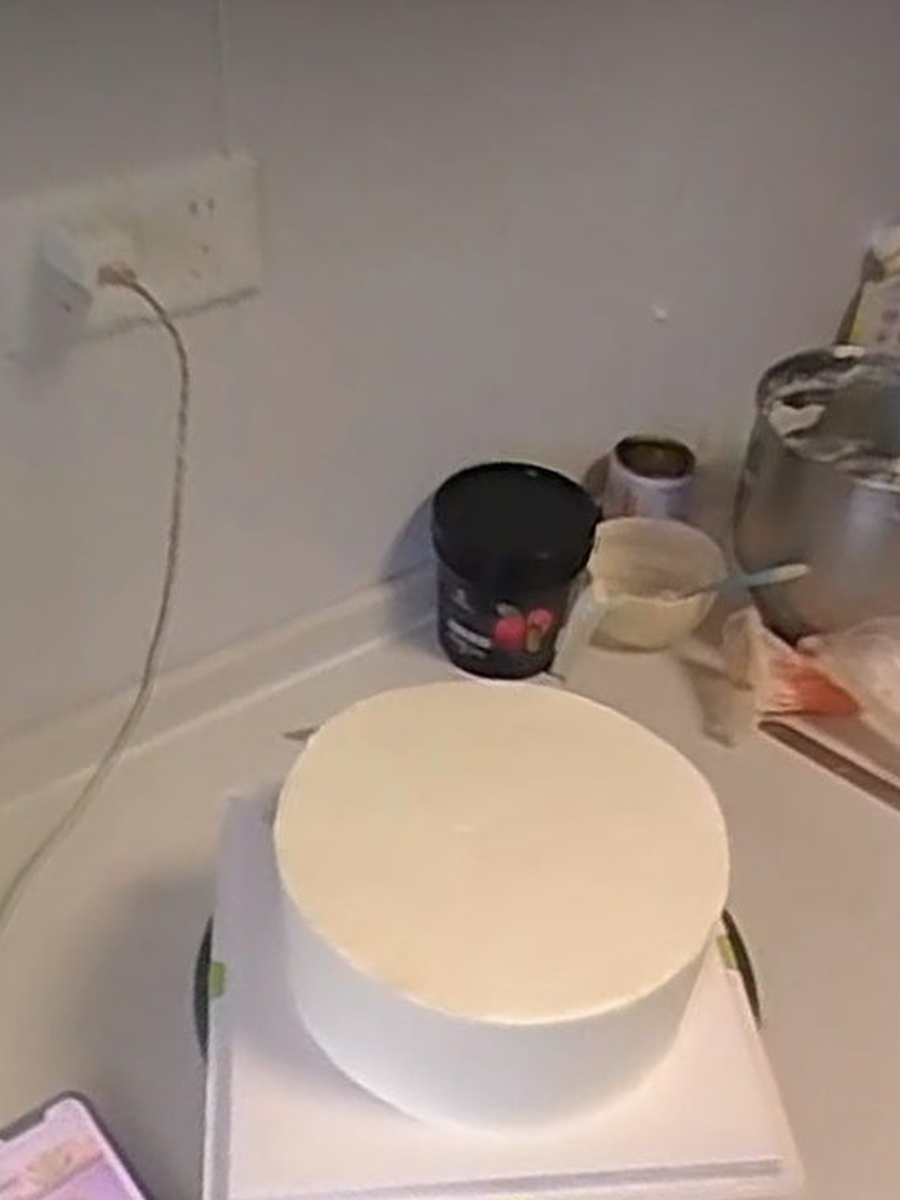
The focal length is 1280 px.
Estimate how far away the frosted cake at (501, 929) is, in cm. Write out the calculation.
Edges: (277, 883), (730, 883)
Actual size ≈ 21.9 cm
Size in pixels = 730 − 277 = 453 px
Depth = focal length × actual size ÷ size in pixels = 1280 × 21.9 ÷ 453 = 61.9 cm
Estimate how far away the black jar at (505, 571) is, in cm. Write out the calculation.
Edges: (515, 462), (515, 680)
Actual size ≈ 17.6 cm
Size in pixels = 680 − 462 = 218 px
Depth = focal length × actual size ÷ size in pixels = 1280 × 17.6 ÷ 218 = 103.3 cm
